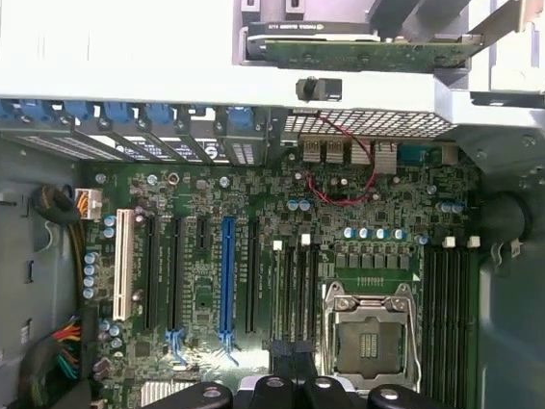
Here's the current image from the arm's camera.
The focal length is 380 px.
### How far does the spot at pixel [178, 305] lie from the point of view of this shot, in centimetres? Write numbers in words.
Thirty centimetres

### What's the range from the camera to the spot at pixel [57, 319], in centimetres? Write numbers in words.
Twenty-eight centimetres

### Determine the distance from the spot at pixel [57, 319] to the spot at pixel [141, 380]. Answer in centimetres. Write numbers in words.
Eight centimetres

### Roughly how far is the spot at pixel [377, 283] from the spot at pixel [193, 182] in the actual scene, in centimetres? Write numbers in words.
Seventeen centimetres

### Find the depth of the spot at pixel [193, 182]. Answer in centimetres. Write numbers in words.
Thirty-one centimetres

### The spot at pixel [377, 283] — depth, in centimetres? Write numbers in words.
Thirty-one centimetres

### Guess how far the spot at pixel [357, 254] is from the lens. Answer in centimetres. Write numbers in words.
Thirty-one centimetres

